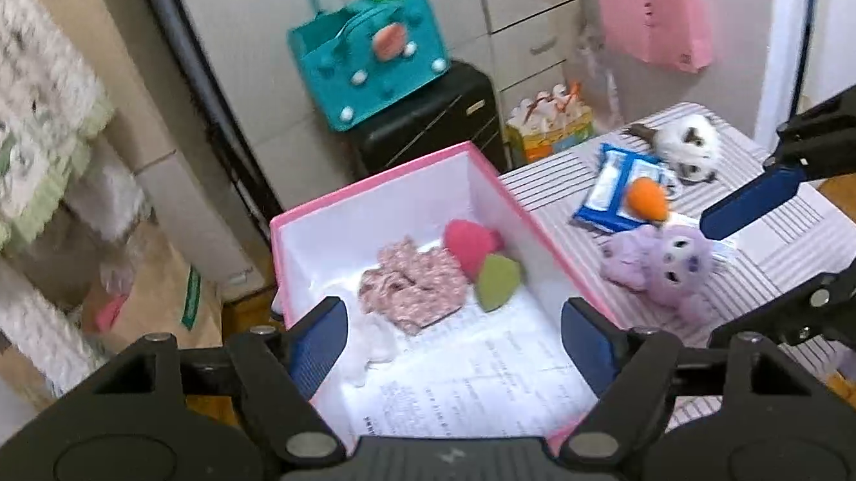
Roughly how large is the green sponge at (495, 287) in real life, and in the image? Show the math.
Actual size ≈ 5.2 cm
Opposite edges: (486, 311), (508, 258)
Size in the image = √((508 − 486)² + (311 − 258)²) = 57 px
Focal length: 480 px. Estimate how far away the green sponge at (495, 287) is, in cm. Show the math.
Depth = focal length × actual size ÷ size in the image = 480 × 5.2 ÷ 57 = 43.8 cm
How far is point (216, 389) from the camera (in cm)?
8.5
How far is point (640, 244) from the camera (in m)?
0.410
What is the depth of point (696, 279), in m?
0.370
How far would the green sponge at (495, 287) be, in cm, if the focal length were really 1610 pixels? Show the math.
Depth = focal length × actual size ÷ size in the image = 1610 × 5.2 ÷ 57 = 146.9 cm
